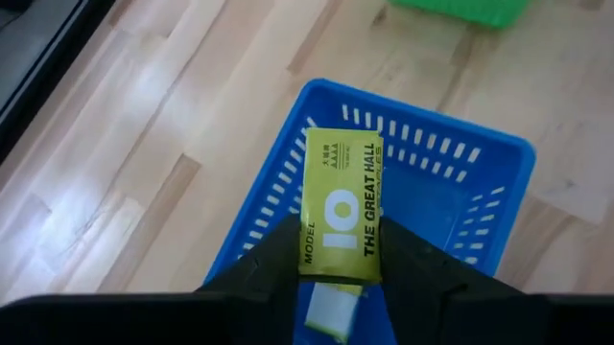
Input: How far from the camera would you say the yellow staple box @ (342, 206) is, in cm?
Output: Close to 9.8 cm.
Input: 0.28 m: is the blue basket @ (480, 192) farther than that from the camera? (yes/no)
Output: no
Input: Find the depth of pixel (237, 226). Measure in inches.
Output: I'd say 6.9 in.
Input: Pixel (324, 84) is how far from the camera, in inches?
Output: It's about 7.2 in away.
